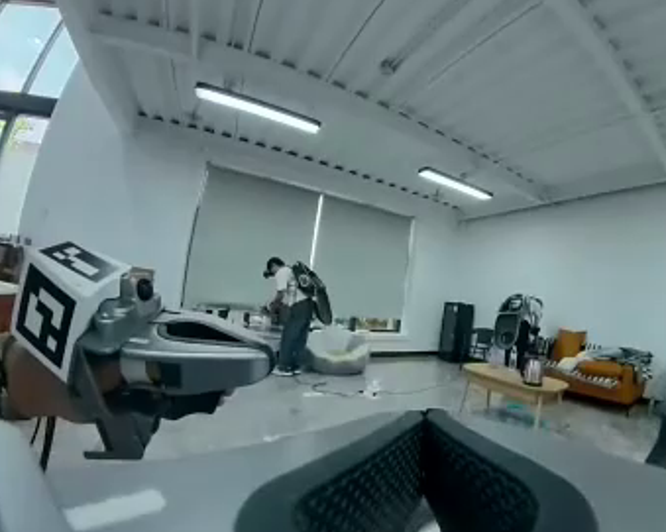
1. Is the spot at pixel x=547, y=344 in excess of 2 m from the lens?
Yep
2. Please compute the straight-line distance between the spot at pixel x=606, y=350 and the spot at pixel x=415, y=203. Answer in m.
3.89
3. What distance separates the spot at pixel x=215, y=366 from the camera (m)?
0.21
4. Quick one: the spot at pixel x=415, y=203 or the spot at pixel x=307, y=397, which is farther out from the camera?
spot at pixel x=415, y=203
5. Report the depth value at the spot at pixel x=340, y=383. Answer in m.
3.35
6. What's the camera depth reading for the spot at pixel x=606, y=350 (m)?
2.36
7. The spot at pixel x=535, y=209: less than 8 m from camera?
Yep
